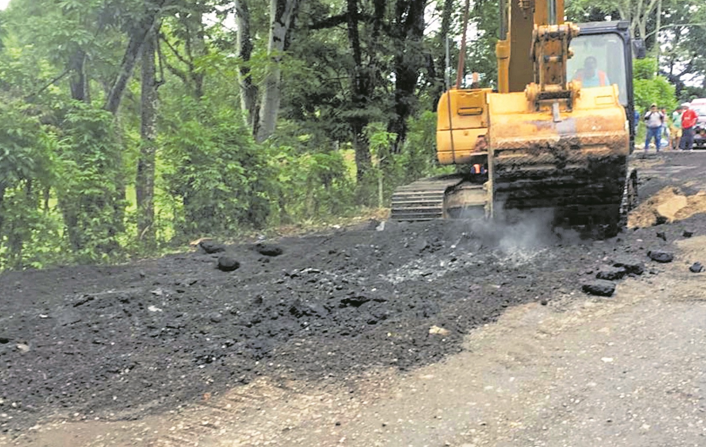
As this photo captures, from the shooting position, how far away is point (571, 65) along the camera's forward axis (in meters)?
10.8

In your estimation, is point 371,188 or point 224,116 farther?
point 371,188

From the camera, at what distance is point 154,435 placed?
12.7 ft

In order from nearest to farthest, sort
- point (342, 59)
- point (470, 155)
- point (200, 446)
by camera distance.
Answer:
point (200, 446) → point (470, 155) → point (342, 59)

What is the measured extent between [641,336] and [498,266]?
2.27 meters

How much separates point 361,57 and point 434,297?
11.8m

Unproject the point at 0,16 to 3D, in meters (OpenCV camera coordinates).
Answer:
(-5.06, -2.98, 10.18)

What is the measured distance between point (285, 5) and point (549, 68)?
346 inches

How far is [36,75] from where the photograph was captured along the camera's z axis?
31.3 feet

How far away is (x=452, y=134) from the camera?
9259 mm

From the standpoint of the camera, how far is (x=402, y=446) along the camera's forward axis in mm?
3654

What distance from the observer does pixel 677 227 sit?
8.40 meters

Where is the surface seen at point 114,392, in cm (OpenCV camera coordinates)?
(-148, 105, 441)

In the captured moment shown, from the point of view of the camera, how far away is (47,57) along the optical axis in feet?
32.7

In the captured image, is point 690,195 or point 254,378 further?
point 690,195

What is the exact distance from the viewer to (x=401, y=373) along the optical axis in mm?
4590

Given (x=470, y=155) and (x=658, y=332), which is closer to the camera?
(x=658, y=332)

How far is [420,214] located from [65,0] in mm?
5703

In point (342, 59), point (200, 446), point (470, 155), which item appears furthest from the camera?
point (342, 59)

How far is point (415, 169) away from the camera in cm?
1486

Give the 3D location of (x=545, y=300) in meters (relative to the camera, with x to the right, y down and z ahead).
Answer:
(1.64, 0.65, 5.94)

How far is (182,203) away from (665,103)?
23.1 meters

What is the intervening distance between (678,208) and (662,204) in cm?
41
